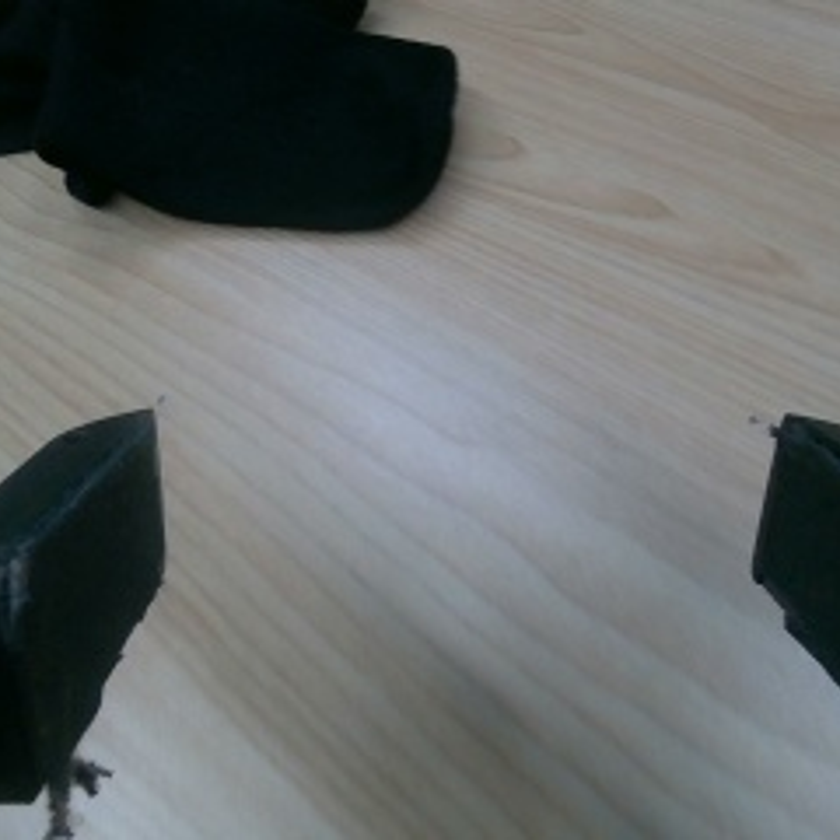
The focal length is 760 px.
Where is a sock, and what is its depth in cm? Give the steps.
Pixel: (257, 117)
Edges: (52, 81), (445, 146)
Apparent size = sqrt((445 - 52)^2 + (146 - 81)^2) = 398 px
Actual size ≈ 12.0 cm
Distance from the camera = focal length * actual size / apparent size = 760 * 12.0 / 398 = 22.9 cm
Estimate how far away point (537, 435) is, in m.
0.188
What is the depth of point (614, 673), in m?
0.158
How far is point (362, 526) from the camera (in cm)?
18.0
